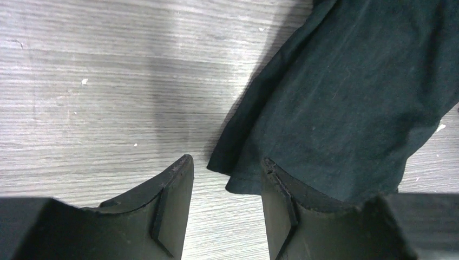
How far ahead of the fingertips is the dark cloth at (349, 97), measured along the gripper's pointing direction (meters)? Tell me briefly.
0.049 m more.
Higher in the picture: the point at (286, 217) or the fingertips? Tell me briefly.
The fingertips are higher in the picture.
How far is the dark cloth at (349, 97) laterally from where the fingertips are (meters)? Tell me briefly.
Approximately 0.093 m right.
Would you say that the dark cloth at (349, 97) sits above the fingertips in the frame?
Yes.
